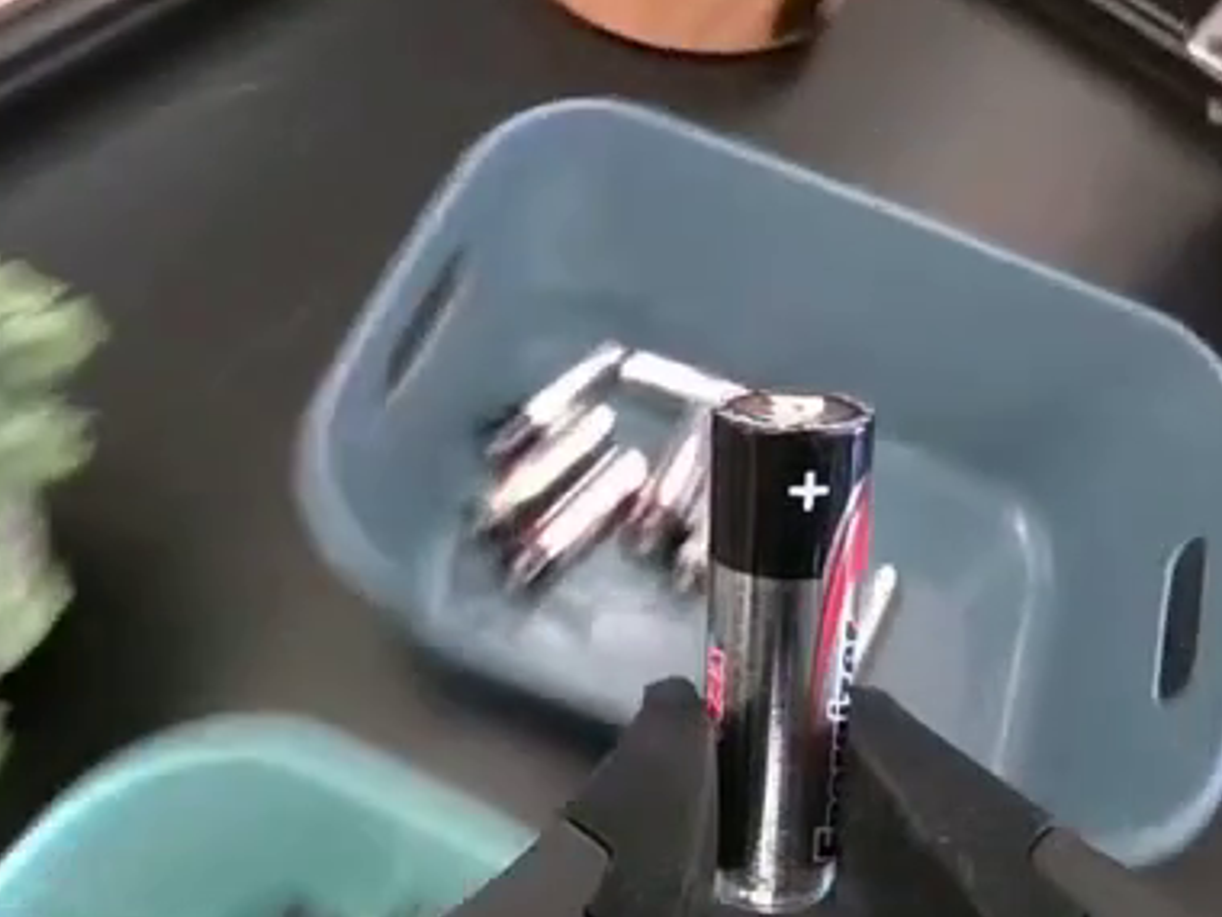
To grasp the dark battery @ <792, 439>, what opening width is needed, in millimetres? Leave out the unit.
13
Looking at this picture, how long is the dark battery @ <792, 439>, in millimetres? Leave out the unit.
48
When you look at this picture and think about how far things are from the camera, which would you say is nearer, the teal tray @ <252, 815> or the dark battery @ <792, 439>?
dark battery
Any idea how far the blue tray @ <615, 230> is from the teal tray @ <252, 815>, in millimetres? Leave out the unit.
185
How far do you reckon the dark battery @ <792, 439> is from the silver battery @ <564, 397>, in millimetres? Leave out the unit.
224
